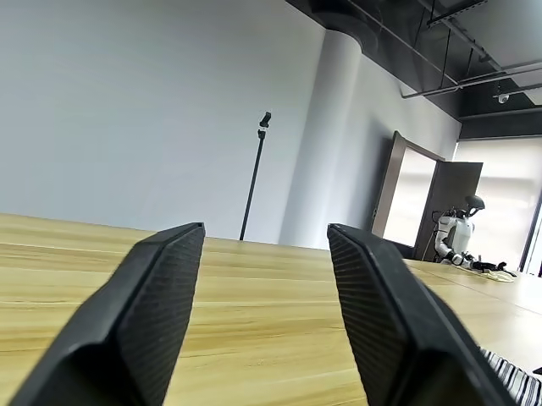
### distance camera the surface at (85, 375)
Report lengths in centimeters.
approximately 4.9 centimeters

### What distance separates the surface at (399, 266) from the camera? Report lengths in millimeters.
approximately 65 millimeters

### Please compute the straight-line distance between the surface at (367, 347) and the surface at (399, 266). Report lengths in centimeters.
approximately 2.2 centimeters

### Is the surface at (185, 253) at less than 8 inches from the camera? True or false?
true

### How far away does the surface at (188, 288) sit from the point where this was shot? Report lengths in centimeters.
approximately 8.6 centimeters

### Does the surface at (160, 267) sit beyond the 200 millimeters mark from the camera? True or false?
false

